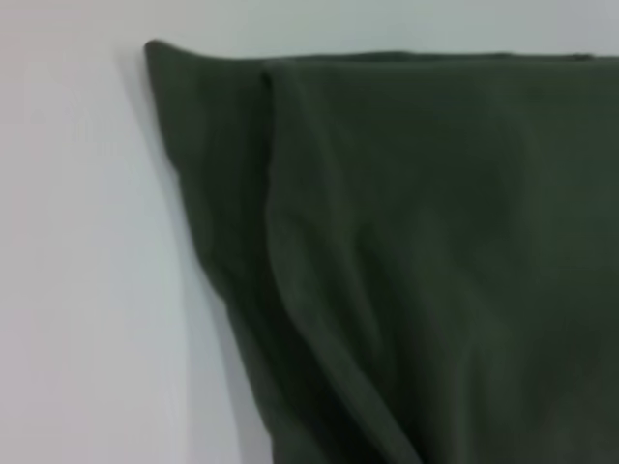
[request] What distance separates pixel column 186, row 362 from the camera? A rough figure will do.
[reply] 21 cm
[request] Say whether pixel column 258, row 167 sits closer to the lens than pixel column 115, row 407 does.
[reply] no
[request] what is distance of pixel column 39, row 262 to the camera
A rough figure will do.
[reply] 21 cm
